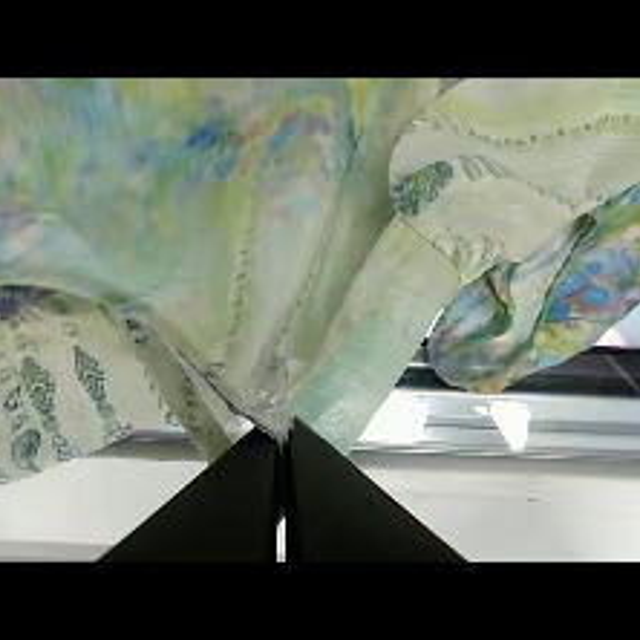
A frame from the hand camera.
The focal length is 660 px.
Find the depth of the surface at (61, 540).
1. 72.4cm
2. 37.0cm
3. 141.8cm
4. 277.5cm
2. 37.0cm
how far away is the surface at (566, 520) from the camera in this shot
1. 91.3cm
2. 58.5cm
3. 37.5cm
3. 37.5cm
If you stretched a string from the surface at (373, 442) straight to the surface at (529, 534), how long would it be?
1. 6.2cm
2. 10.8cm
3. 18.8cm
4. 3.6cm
2. 10.8cm
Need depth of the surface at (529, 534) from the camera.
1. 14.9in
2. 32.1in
1. 14.9in
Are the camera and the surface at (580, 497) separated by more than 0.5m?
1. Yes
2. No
2. No
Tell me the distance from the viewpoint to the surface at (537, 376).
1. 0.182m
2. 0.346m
2. 0.346m
